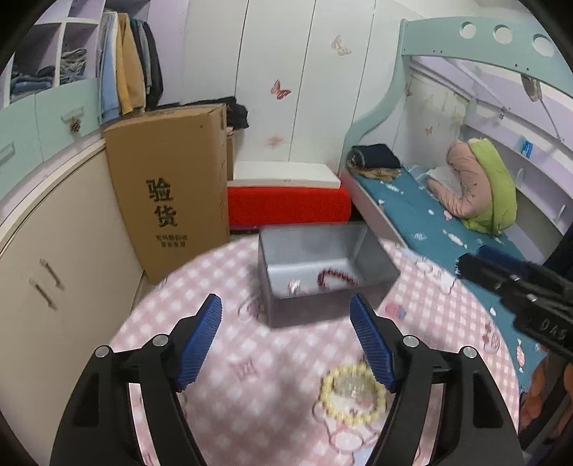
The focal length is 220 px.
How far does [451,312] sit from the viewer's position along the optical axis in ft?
0.85

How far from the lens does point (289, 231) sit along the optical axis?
262 mm

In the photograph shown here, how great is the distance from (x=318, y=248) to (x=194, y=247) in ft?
2.58

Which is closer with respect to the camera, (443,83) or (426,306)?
(426,306)

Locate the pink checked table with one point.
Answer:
(229, 322)

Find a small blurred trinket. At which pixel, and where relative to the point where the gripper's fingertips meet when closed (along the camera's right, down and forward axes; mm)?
(294, 285), offset (8, 21, 141)

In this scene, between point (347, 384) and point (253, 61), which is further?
point (253, 61)

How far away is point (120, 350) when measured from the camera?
173 millimetres

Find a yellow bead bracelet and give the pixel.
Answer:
(353, 392)

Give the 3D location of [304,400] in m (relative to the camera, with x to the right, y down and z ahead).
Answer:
(0.016, 0.153, 0.172)

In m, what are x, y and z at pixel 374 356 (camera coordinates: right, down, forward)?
(0.036, 0.048, 0.078)

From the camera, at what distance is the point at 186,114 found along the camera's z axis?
0.59 m

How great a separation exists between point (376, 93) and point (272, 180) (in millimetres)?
984

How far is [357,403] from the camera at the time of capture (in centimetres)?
17.0

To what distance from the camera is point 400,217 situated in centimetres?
102.2

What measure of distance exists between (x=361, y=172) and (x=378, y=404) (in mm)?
1373

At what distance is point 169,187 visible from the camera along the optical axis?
0.73 m

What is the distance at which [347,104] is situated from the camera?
4.156 ft

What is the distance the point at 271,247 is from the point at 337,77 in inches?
55.57

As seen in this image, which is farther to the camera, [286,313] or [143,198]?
[143,198]
